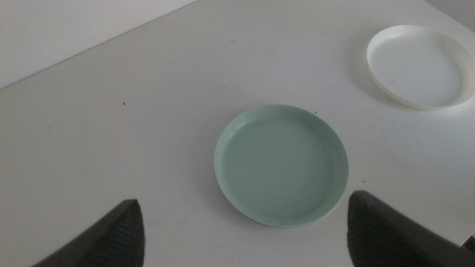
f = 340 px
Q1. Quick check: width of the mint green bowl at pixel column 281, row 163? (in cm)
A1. 18.8

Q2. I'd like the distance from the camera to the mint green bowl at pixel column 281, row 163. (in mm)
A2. 508

